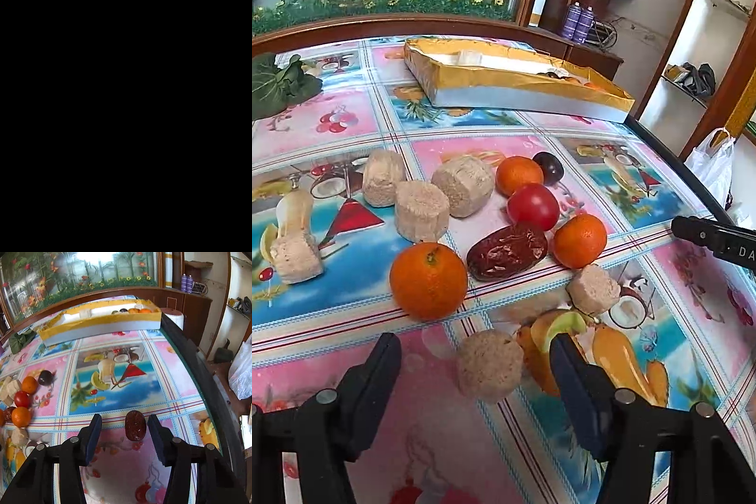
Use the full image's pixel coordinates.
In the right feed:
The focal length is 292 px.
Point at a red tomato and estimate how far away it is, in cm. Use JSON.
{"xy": [532, 206], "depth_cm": 16.6}
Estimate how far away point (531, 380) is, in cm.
12.7
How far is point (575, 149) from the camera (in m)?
0.27
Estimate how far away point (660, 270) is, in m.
0.19
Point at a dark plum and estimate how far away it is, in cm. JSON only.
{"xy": [547, 167], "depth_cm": 20.5}
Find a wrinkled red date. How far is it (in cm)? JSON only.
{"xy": [506, 251], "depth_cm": 14.5}
